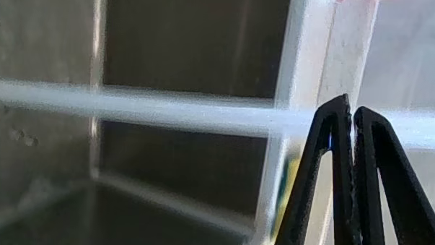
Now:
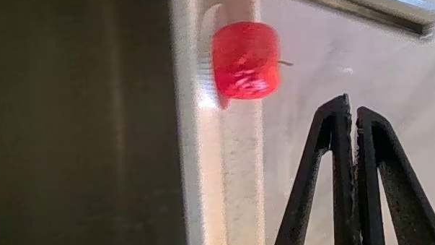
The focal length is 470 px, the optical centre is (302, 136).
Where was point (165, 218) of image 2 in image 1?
[257, 88]
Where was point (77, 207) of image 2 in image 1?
[183, 58]
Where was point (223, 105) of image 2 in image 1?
out of view
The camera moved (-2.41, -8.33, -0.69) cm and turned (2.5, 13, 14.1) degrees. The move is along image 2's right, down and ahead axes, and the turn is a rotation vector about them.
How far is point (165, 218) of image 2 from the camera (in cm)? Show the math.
Match in image 1: (257, 88)
Lens distortion: small
With the camera's turn undone = (257, 88) rotated by (-2.5, -13, -14.1) degrees = (138, 133)
Disparity in y = 133 - 218 = -85 px
Pixels from centre = 133 - 136 = -3 px
Depth = (focal length × move down - pixels from centre × move ahead) / disparity = (470 × (-8.33) - (-3) × (-0.69)) / (-85) = (-3915.1 - 2.07) / (-85) = -3917.17 / (-85) = 46.1 cm
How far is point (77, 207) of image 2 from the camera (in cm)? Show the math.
Match in image 1: (183, 58)
Lens distortion: small
With the camera's turn undone = (183, 58) rotated by (-2.5, -13, -14.1) degrees = (47, 120)
Disparity in y = 120 - 207 = -87 px
Pixels from centre = 120 - 136 = -16 px
Depth = (focal length × move down - pixels from centre × move ahead) / disparity = (470 × (-8.33) - (-16) × (-0.69)) / (-87) = (-3915.1 - 11.04) / (-87) = -3926.14 / (-87) = 45.1 cm
